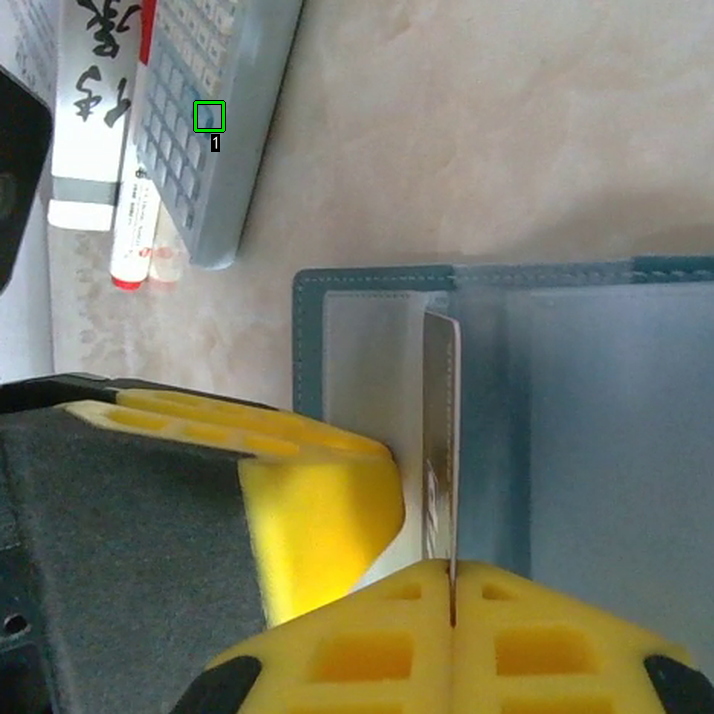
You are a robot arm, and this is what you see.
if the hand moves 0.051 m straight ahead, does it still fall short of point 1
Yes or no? yes
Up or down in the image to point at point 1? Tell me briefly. Nudge it up.
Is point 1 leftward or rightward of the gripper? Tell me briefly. My answer: left.
